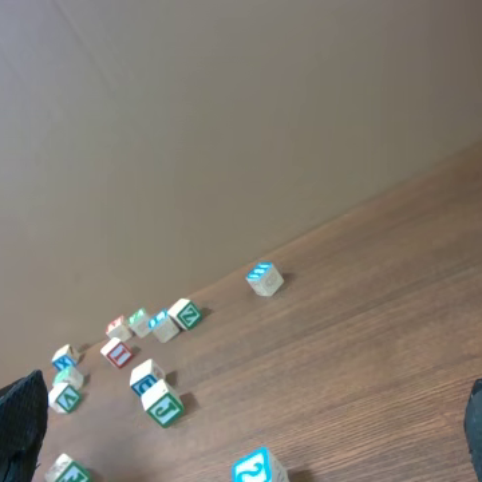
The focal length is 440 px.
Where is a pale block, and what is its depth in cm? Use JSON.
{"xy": [185, 312], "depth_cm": 59.6}
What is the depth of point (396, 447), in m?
0.280
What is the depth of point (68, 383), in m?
0.611
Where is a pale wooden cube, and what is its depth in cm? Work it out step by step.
Position in the image: (146, 374)
Endpoints: (131, 386), (157, 367)
Size in the image = sqrt((157 - 131)^2 + (386 - 367)^2) = 32 px
Real size: about 3.5 cm
Distance from the camera = focal length * real size / size in the image = 440 * 3.5 / 32 = 48.1 cm
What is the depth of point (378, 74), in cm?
54.1
